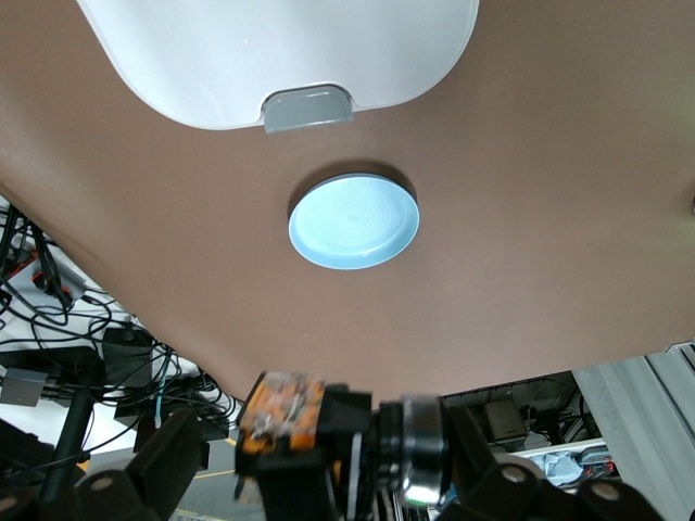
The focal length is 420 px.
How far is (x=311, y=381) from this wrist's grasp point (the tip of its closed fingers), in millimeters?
16

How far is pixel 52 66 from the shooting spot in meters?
0.409

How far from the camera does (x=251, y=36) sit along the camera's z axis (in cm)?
26.4

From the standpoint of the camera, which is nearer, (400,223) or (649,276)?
(400,223)

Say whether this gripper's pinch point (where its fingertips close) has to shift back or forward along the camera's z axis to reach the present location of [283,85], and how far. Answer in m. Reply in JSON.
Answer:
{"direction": "forward", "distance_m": 0.126}

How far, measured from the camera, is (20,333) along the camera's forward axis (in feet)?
2.548

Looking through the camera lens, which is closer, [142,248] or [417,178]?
[417,178]

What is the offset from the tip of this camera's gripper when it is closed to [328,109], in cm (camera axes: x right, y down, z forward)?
(-0.5, -17.2, 14.2)

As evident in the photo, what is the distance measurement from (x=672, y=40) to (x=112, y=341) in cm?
96.4

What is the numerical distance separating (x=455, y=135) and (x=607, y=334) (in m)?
0.809

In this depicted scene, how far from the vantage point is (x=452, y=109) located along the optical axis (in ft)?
1.621

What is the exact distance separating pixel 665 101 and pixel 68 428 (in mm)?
1134

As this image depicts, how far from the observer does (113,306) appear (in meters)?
0.745

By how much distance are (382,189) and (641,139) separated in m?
0.354

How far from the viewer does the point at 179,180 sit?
0.533 m

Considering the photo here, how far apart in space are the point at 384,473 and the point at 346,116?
24.7 cm

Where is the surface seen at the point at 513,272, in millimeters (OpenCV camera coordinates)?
(303, 20, 778)

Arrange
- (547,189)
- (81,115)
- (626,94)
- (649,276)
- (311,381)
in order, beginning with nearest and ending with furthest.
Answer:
(311,381) → (81,115) → (626,94) → (547,189) → (649,276)

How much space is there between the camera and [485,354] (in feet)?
3.444

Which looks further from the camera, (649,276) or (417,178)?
(649,276)

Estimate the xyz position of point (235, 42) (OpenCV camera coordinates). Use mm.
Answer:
(-73, -140, 266)

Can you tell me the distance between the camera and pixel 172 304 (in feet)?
2.425

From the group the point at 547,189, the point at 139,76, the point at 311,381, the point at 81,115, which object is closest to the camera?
the point at 311,381

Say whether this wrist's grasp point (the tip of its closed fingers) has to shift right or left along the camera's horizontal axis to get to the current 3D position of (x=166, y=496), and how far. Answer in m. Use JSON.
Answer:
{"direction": "left", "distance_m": 0.042}

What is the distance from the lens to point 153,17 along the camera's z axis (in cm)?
25.1

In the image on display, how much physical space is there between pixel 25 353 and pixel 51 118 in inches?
23.43

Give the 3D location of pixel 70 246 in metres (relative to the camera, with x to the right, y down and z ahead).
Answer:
(-0.405, -0.022, 0.603)
